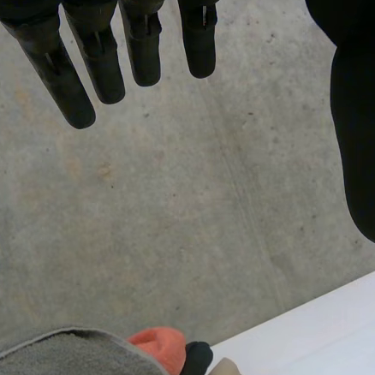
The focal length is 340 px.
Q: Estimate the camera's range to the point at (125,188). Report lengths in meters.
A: 0.677 meters
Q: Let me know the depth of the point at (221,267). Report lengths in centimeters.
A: 69.3 centimeters
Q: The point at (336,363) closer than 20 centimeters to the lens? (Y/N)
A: N
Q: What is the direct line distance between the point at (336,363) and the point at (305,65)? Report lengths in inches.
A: 23.4 inches
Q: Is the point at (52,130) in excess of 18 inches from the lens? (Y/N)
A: Y
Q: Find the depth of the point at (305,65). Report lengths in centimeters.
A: 73.8 centimeters
